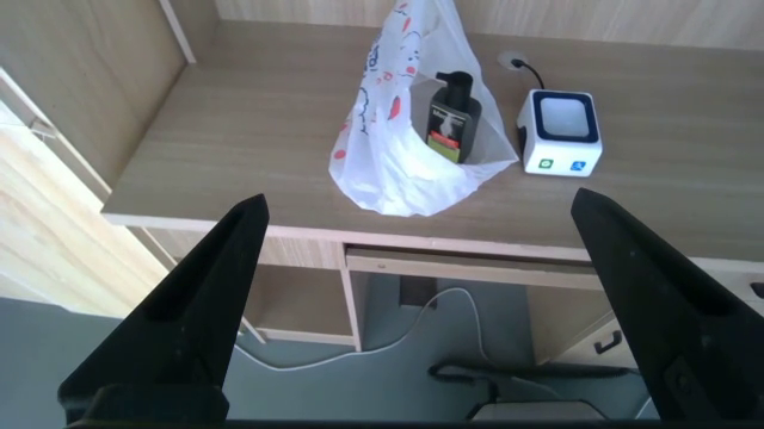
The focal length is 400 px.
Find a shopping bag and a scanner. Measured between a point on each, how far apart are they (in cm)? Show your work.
Shopping bag: pixel (394, 143), depth ~ 45.1 cm
Scanner: pixel (561, 131), depth ~ 54.6 cm
Offset across the image ~ 23.6 cm
Depth offset = 54.6 - 45.1 = 9.5 cm
Distance = sqrt(offset across the image**2 + depth offset**2) = sqrt(23.6**2 + 9.5**2) = 25.4 cm
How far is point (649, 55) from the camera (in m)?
0.75
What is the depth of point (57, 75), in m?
0.48
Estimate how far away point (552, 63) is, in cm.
73.0
